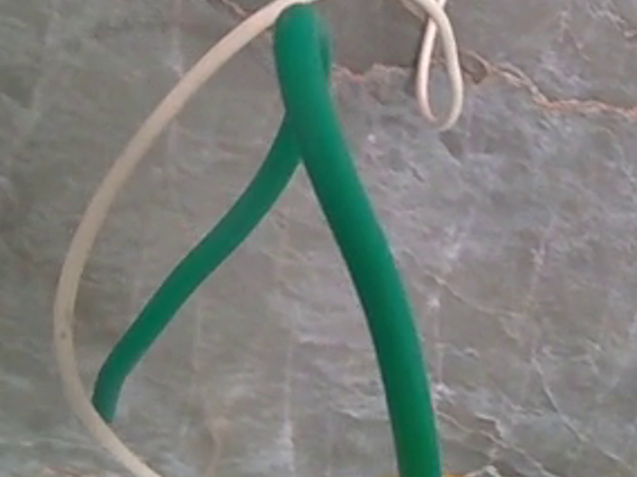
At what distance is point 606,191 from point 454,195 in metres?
0.04

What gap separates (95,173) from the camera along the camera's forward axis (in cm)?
13.2

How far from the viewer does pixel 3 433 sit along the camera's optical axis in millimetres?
132

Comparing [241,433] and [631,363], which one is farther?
[631,363]

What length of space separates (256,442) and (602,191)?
88mm

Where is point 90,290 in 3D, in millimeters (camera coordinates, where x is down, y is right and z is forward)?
(8, -33, 135)

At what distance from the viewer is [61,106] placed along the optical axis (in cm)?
12.9

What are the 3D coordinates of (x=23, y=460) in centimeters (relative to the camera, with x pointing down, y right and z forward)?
(3.2, -4.2, 13.4)

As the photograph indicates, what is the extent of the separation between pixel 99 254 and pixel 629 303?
11.5cm

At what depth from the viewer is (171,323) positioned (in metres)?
0.14

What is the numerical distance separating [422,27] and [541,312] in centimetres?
6.3

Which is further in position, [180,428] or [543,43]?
[543,43]

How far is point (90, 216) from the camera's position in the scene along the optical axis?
5.21 inches

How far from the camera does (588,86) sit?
0.18m

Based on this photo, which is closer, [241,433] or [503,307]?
[241,433]

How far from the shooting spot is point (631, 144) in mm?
184

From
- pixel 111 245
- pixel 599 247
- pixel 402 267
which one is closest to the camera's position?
pixel 111 245

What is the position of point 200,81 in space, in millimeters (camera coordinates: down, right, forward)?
(-24, -18, 138)

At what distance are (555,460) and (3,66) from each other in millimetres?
132

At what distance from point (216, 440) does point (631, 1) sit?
12.1 centimetres

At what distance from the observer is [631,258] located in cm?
18.8

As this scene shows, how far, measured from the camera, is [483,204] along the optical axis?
0.547 ft

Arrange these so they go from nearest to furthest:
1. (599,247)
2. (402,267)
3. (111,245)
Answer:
1. (111,245)
2. (402,267)
3. (599,247)
